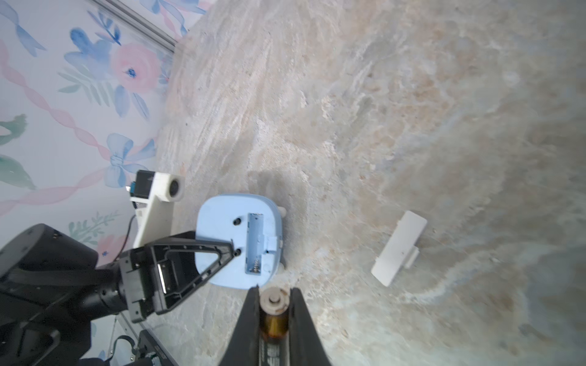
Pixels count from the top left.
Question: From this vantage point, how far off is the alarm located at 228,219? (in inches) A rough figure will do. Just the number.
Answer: 8

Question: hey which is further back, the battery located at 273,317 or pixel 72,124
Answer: pixel 72,124

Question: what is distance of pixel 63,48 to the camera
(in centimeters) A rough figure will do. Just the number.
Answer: 50

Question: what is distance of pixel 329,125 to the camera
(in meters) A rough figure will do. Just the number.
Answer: 0.23

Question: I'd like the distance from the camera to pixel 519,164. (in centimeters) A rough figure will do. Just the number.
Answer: 13

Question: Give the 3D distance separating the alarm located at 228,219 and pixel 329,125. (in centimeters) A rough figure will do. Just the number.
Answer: 14

